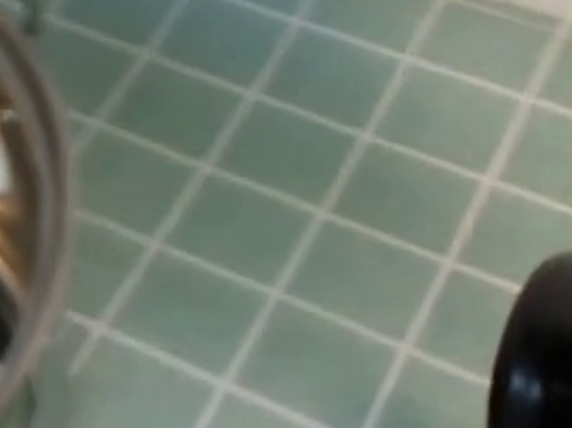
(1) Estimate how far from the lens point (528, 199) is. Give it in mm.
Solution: 482 millimeters
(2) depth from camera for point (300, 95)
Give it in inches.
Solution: 19.7 inches
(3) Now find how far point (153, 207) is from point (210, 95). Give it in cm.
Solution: 5.6 centimeters
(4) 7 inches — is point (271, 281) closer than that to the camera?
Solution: no
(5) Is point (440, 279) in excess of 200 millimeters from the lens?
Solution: yes
